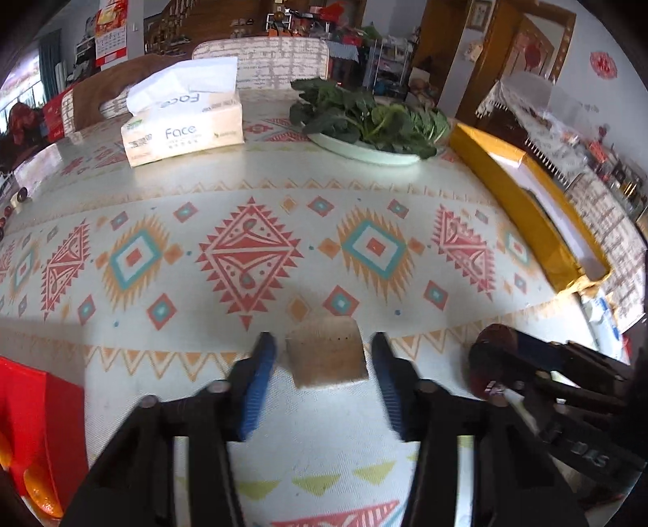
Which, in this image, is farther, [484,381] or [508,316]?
[508,316]

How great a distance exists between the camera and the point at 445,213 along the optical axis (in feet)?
0.742

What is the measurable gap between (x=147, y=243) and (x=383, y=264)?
7.11 inches

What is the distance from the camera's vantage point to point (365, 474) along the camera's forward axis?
0.316ft

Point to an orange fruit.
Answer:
[37, 483]

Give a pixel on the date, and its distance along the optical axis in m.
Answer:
(488, 341), 0.114 m

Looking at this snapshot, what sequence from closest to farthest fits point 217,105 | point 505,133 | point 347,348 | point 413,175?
point 347,348 → point 217,105 → point 413,175 → point 505,133

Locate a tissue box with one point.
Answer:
(182, 130)

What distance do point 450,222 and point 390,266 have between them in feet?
0.323

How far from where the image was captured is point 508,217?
0.253 m

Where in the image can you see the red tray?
[41,410]

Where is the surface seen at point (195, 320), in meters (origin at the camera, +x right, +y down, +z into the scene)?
(-0.075, 0.027, 0.132)

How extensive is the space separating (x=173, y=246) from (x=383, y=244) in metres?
0.159

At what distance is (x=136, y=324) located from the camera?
0.122 metres

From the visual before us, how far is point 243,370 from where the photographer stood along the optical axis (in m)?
0.088

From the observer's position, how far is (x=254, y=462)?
0.094 m

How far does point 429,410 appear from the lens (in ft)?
0.211

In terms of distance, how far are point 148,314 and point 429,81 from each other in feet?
12.399

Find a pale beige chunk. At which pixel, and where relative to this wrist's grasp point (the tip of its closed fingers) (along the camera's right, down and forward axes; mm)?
(326, 351), offset (2, -1, -27)

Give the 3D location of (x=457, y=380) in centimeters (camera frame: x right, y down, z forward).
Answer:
(8.5, 6.8, 13.1)

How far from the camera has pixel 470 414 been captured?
0.060 m

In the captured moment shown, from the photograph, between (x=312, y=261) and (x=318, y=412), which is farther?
(x=312, y=261)
